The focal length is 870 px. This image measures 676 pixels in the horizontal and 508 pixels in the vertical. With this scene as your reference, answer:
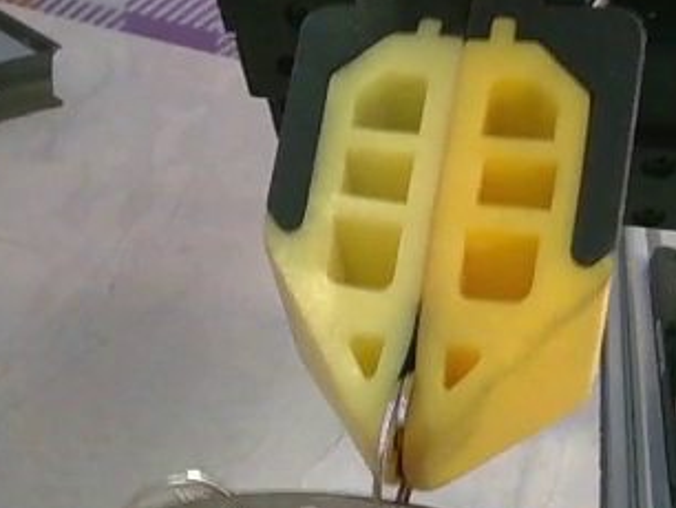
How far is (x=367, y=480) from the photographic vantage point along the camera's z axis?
0.353 metres

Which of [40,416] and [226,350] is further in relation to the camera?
[226,350]

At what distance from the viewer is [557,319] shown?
4.45 inches

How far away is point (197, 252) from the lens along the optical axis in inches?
18.38

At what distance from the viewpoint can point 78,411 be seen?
361 millimetres

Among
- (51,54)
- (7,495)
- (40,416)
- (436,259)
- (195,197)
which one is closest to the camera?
(436,259)

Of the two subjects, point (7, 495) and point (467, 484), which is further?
point (467, 484)

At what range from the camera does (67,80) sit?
2.002 feet

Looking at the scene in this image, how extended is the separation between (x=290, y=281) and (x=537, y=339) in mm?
35

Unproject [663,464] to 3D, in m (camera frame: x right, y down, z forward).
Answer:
(0.146, 0.095, 0.385)

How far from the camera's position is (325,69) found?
0.434 feet

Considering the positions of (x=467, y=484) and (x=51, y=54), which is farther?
(x=51, y=54)

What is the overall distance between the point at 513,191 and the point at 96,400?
11.25 inches

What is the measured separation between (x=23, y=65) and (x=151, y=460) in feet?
0.994

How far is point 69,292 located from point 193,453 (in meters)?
0.119

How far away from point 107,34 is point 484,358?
0.638 metres

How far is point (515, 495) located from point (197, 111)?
0.358m

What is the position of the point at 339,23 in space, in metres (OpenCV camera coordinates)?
(0.000, -0.036, 0.135)

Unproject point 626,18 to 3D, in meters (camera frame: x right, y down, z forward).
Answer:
(0.042, -0.034, 0.124)

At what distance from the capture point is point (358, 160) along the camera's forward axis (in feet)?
0.417

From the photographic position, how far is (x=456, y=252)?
0.389ft

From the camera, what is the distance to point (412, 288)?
119mm

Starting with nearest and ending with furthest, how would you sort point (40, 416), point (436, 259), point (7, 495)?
point (436, 259) → point (7, 495) → point (40, 416)
